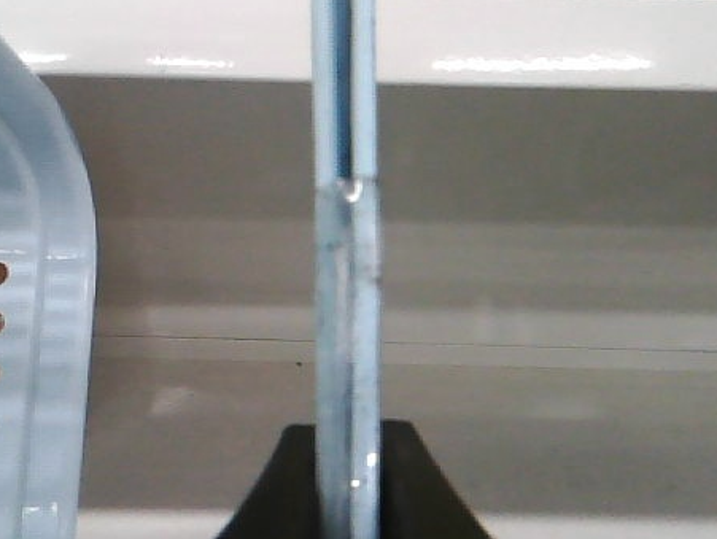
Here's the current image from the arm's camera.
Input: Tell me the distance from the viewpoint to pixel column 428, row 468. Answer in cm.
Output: 10.2 centimetres
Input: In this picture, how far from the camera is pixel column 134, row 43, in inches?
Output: 9.9 inches
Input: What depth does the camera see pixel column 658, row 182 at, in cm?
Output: 53.6 centimetres
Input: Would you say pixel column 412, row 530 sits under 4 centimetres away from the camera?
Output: nope
